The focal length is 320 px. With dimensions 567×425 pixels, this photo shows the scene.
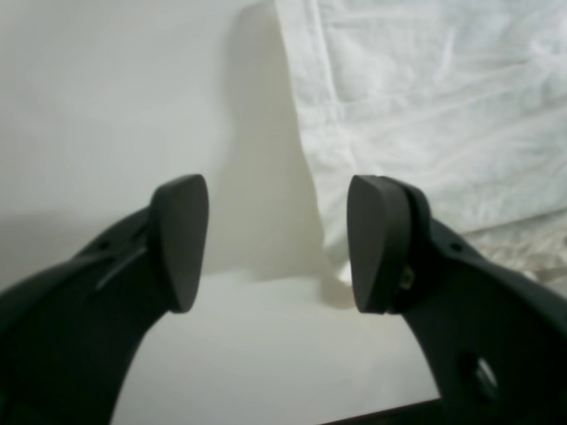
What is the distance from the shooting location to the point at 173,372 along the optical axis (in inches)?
8.74

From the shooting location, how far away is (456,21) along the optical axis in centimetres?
16.4

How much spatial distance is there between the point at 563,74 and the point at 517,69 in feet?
0.066

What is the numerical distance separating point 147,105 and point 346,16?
0.120 m

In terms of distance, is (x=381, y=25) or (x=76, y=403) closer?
(x=76, y=403)

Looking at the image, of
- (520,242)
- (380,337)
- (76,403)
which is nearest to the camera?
(76,403)

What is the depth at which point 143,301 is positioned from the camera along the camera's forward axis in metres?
0.081

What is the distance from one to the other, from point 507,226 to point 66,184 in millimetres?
245

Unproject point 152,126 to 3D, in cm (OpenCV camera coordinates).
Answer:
(-7.6, -5.0, 18.8)

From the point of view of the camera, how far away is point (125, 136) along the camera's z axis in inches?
7.49

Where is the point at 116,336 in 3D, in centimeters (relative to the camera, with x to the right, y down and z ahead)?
(-3.8, 2.9, 7.3)

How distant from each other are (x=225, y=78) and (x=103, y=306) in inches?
5.79

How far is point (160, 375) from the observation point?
8.78 inches

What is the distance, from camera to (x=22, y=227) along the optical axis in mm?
205

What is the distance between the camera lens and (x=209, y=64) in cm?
18.0

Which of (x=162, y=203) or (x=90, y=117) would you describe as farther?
(x=90, y=117)

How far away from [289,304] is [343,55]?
15.1cm

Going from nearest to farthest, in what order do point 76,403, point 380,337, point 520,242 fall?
point 76,403 < point 520,242 < point 380,337

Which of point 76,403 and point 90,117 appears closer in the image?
point 76,403

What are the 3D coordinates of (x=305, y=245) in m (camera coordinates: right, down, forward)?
(0.013, 0.020, 0.199)

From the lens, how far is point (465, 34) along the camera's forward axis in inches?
6.49

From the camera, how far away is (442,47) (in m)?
0.166

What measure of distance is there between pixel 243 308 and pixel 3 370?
0.542 ft
